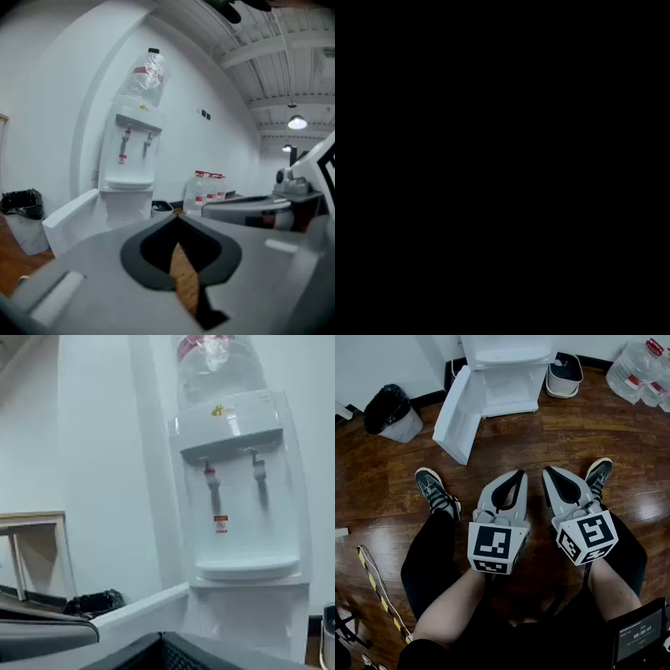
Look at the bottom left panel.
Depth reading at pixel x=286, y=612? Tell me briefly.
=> Measured from the camera, pixel x=286, y=612 is 16.0 in away.
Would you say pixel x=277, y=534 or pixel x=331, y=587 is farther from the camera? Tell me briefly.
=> Between pixel x=331, y=587 and pixel x=277, y=534, the one that lies farther from the camera is pixel x=331, y=587.
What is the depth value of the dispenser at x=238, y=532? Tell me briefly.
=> The camera sees the dispenser at x=238, y=532 at a depth of 18.3 in.
